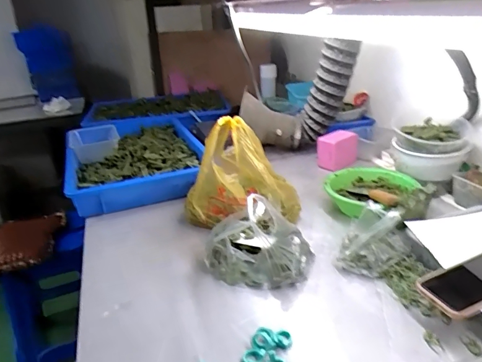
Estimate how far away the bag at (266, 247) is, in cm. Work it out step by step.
Endpoints: (226, 217), (293, 284)
Real size ~ 16.9 cm
Apparent size = sqrt((293 - 226)**2 + (284 - 217)**2) = 95 px
Focal length ~ 400 px
Depth = focal length * real size / apparent size = 400 * 16.9 / 95 = 71.2 cm
